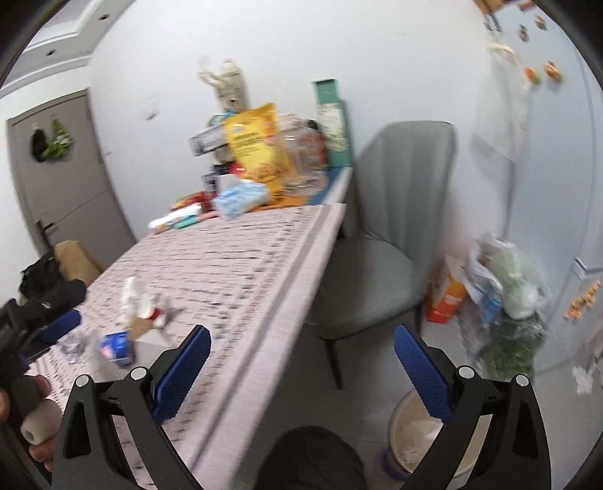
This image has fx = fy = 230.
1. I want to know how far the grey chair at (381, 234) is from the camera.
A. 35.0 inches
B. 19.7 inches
A
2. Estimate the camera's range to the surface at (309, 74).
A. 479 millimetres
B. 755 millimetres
B
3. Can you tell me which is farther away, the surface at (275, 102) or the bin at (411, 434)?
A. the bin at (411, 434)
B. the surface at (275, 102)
B
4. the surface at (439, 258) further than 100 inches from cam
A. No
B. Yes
A
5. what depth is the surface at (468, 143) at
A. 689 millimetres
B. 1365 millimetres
A
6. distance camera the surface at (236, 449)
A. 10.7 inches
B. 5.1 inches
B
